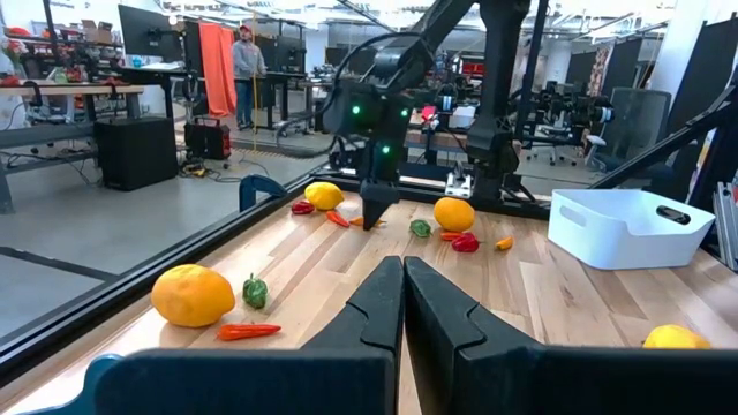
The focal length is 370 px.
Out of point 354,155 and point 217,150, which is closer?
point 354,155

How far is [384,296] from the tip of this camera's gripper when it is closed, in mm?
34

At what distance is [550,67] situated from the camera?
4.862 m

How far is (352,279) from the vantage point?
1.516ft

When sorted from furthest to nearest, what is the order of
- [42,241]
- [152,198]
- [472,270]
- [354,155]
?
[152,198]
[42,241]
[354,155]
[472,270]

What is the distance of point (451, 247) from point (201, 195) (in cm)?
321.4

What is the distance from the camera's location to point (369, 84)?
51.1 cm

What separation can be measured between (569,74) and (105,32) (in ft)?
17.464

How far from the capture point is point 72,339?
32.9cm

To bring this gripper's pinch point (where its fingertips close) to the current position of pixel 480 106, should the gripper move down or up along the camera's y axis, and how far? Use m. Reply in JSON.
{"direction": "up", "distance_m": 0.216}

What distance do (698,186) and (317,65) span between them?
5.047m

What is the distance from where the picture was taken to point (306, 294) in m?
0.425

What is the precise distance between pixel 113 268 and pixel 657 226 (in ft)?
8.068

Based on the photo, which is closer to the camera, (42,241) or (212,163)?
(42,241)

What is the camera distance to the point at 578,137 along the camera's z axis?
174.1cm

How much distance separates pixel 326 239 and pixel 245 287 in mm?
185

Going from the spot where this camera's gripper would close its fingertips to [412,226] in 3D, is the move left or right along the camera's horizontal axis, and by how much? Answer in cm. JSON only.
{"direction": "right", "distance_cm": 5.7}

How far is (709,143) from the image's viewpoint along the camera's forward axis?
0.617 metres

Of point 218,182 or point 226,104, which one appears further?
point 226,104

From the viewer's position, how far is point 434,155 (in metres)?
1.844

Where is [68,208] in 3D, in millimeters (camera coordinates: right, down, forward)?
(-2346, -21, 2863)

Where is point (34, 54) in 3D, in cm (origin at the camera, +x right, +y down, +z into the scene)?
(-296.0, -137.0, 324.9)

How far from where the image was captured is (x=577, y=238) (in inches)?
21.86

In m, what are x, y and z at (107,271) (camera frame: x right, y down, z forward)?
(-1.474, 0.340, 2.070)

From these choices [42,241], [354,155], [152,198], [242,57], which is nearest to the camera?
[354,155]

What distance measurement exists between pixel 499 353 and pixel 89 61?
437.5cm

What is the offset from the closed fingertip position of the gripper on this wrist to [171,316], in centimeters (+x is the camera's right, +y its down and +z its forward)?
(-19.5, 7.9, 23.3)
